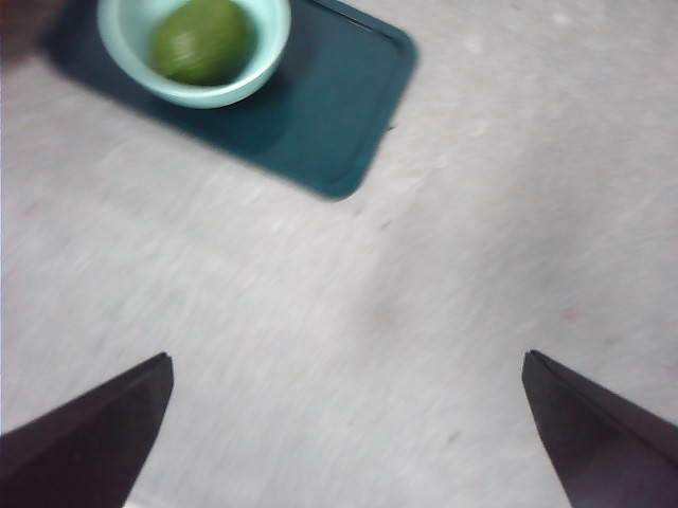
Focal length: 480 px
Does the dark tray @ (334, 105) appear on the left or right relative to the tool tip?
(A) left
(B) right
A
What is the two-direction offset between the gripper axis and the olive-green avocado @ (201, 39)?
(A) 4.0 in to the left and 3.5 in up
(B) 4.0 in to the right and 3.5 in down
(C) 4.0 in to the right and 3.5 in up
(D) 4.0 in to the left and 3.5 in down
A
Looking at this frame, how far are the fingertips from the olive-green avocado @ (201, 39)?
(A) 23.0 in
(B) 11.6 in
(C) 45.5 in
B
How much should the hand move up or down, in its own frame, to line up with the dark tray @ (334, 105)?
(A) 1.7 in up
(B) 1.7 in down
A
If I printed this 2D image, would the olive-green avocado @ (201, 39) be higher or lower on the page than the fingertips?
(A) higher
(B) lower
A
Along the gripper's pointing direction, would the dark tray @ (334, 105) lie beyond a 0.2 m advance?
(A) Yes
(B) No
A
